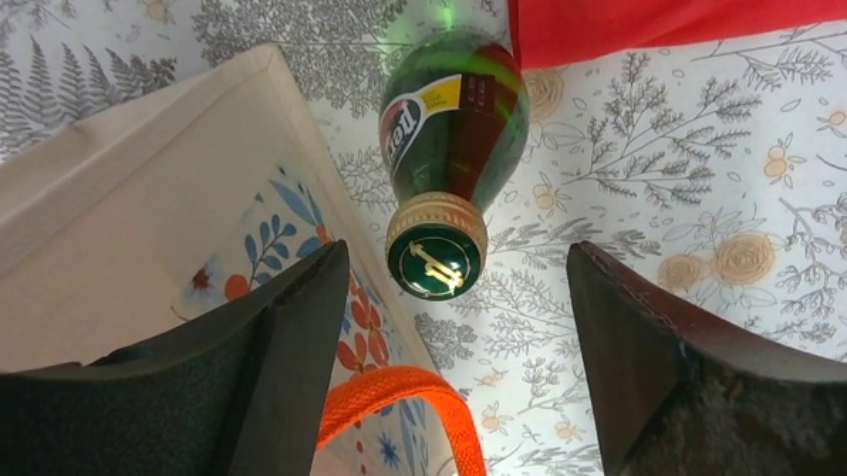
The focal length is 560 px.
The separation between the fingertips and the green-topped bottle at x=452, y=122 measures 2.3 inches.
